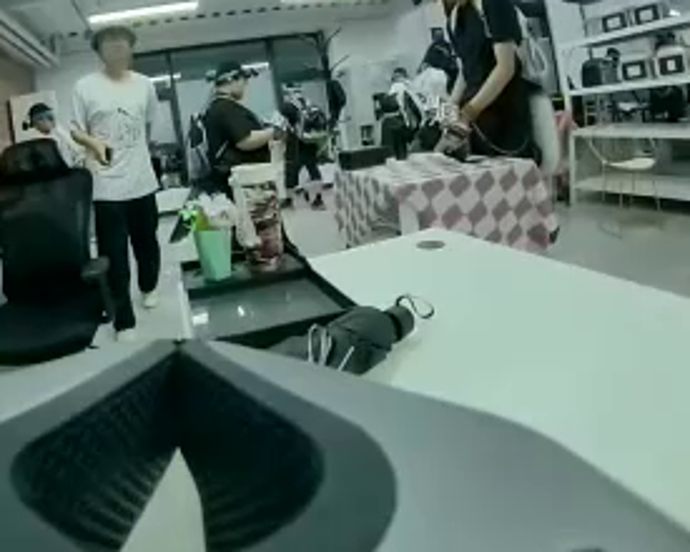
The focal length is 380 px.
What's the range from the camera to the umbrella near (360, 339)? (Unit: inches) approximately 17.1 inches
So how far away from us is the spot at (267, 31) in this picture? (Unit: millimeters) approximately 4130 millimeters
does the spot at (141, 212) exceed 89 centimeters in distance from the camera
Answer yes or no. yes
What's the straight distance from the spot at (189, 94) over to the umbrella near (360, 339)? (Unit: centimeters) approximately 466.3 centimeters
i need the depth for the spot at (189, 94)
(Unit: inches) approximately 159.3 inches
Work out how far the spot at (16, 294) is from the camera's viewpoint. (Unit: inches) approximately 50.1 inches
